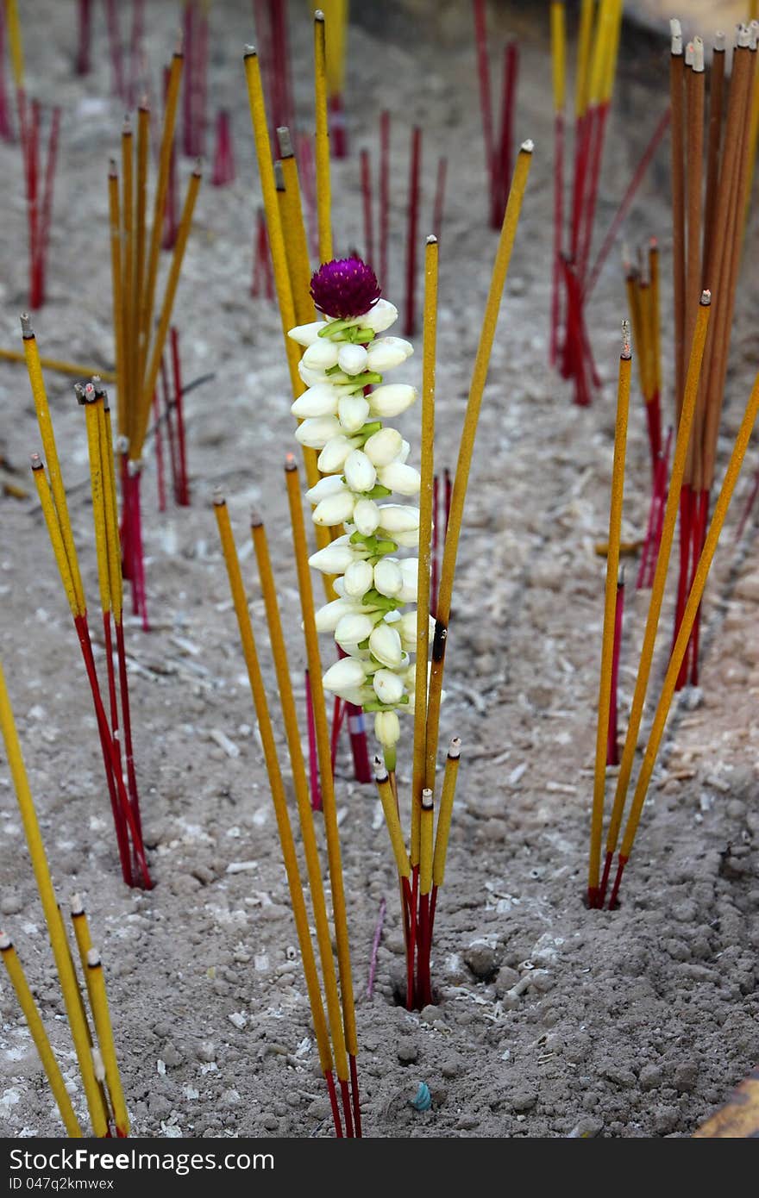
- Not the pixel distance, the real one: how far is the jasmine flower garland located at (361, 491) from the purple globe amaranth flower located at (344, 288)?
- roughly 63 mm
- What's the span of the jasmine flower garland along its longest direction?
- roughly 148 mm
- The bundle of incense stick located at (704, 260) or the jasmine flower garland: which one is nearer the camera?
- the jasmine flower garland
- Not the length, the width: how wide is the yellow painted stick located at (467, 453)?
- roughly 4 mm
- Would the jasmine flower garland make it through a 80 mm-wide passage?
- yes
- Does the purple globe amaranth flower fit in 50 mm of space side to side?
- yes
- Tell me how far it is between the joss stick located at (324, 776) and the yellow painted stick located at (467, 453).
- roughly 103 mm
